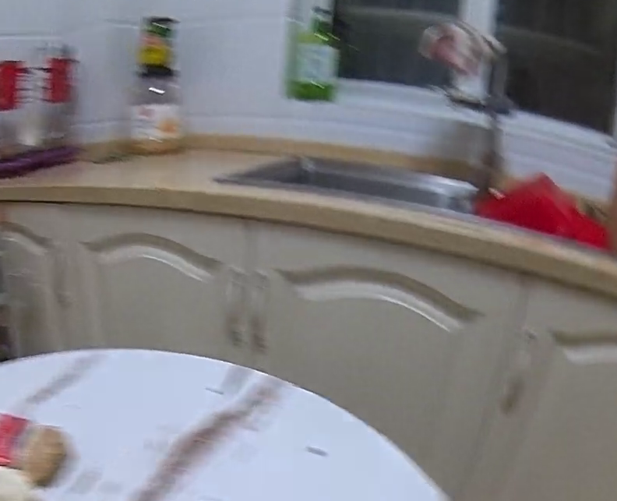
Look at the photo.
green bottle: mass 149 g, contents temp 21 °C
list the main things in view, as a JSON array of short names ["round table", "sink", "faucet", "green bottle", "bottle with orange and white label", "red crumpled item", "cabinets", "countertop", "window", "red and brown item on table"]
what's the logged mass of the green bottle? The green bottle's logged mass is 149 g.
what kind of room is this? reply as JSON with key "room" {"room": "kitchen"}
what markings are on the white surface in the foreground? brownish streaks and small grey marks
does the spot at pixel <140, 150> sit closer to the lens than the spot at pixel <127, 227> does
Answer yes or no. No
